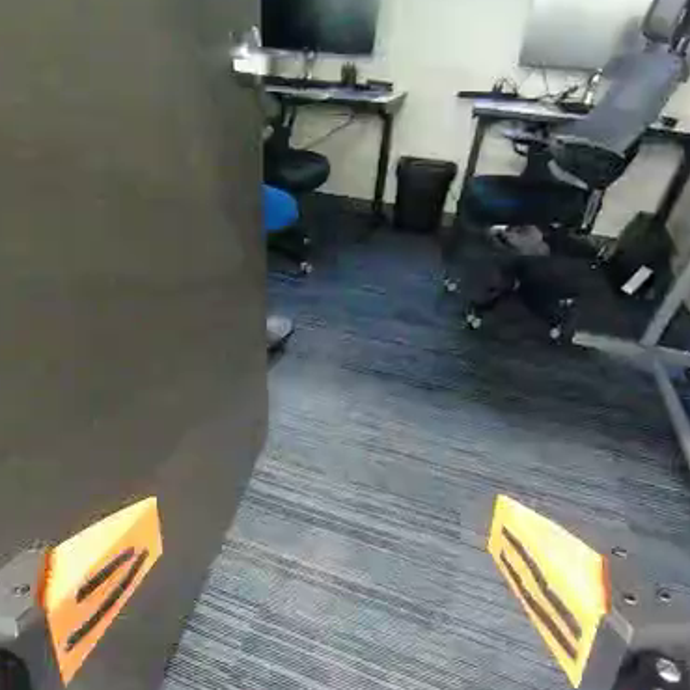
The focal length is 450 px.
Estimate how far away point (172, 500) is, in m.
0.798
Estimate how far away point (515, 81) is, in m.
2.488
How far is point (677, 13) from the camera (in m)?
1.433
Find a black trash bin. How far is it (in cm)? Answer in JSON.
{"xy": [424, 179], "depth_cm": 277.1}
